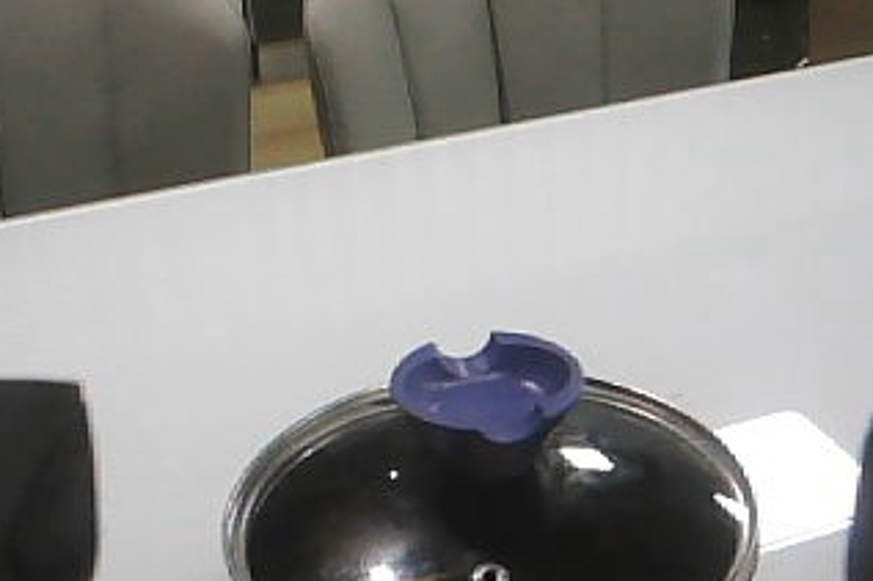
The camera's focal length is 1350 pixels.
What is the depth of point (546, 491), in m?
0.425
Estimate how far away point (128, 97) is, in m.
1.322
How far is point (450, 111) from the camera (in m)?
1.459
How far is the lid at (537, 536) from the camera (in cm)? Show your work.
Real size ≈ 16.5 cm
Edge pixels: (230, 561), (752, 520)
Size in pixels = √((752 - 230)² + (561 - 520)²) = 524 px
Depth = focal length × real size / size in pixels = 1350 × 16.5 / 524 = 42.5 cm
